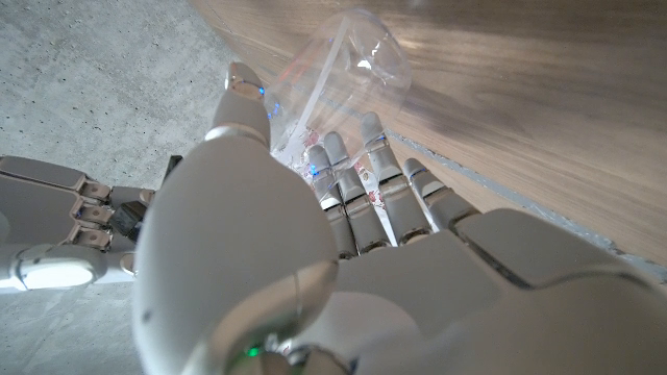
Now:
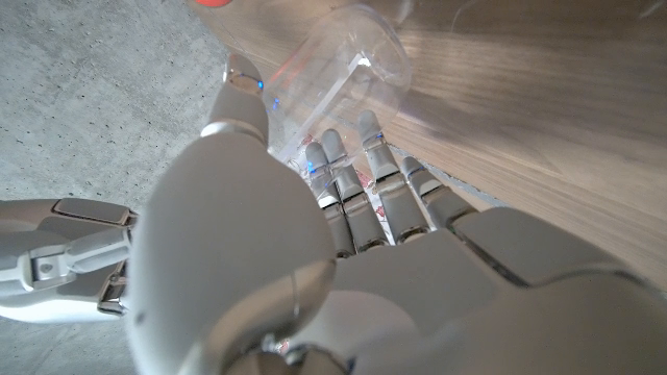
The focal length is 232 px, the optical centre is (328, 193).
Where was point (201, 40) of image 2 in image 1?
[188, 21]
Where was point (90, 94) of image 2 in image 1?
[71, 77]
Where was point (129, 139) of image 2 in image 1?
[115, 125]
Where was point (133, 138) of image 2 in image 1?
[120, 124]
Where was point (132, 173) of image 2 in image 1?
[120, 160]
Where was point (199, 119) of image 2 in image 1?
[188, 105]
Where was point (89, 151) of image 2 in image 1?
[73, 138]
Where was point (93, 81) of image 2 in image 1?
[74, 64]
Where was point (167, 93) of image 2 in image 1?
[153, 77]
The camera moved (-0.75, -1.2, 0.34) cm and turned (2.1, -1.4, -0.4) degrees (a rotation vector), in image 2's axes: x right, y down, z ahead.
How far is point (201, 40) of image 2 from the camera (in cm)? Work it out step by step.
In image 1: (188, 21)
Lens distortion: small, but non-square pixels can throw off triangulation
Estimated depth ≈ 65.8 cm
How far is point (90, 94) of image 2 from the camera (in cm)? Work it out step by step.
In image 1: (71, 77)
Lens distortion: small, but non-square pixels can throw off triangulation
Estimated depth ≈ 59.3 cm
